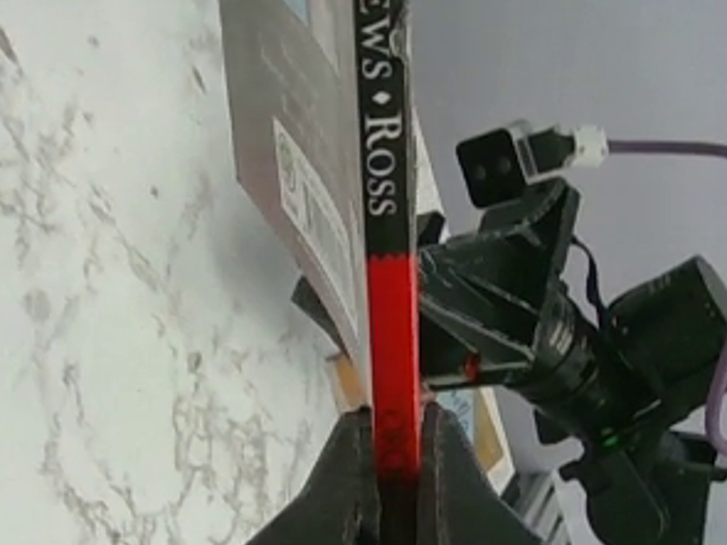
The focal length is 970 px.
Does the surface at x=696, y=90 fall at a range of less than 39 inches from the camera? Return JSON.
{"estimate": true}

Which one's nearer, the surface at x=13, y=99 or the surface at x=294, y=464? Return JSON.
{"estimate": "surface at x=13, y=99"}

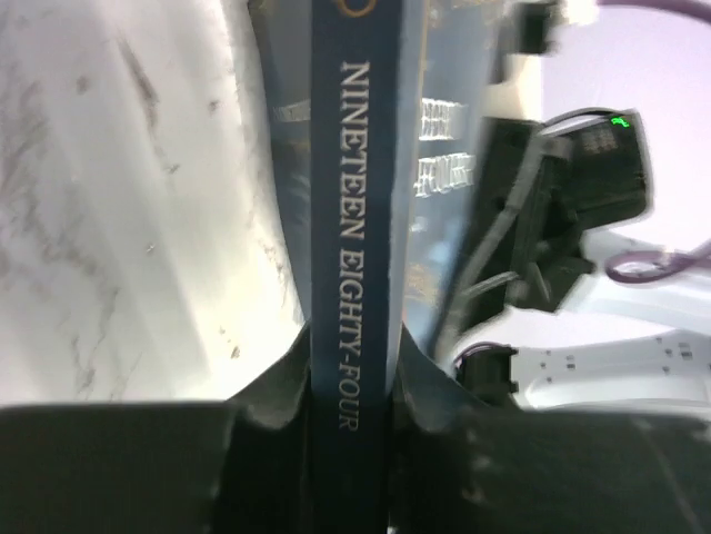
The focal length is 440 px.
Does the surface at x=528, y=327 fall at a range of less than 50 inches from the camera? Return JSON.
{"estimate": true}

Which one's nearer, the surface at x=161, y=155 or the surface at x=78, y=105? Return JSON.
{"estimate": "surface at x=78, y=105"}

